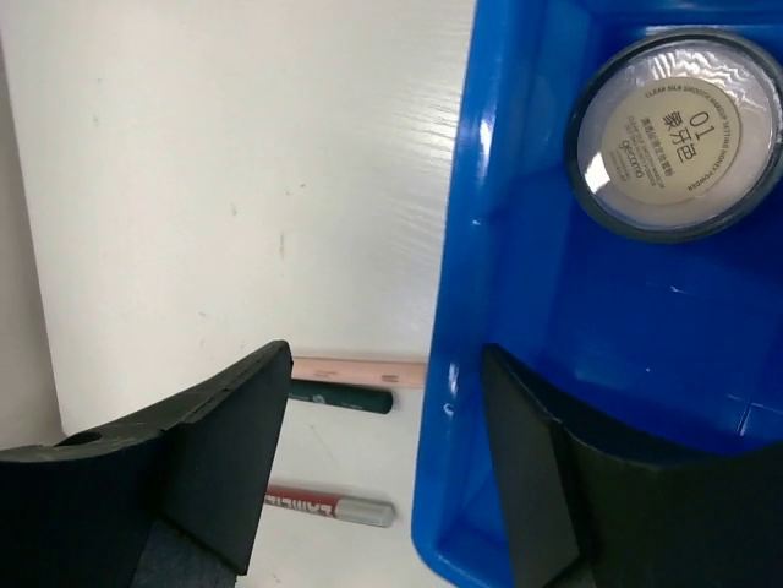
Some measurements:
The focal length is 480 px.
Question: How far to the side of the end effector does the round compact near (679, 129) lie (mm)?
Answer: 87 right

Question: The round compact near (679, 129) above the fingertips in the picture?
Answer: yes

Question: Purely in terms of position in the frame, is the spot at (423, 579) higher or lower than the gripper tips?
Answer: lower

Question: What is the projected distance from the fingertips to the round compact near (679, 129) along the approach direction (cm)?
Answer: 4.6

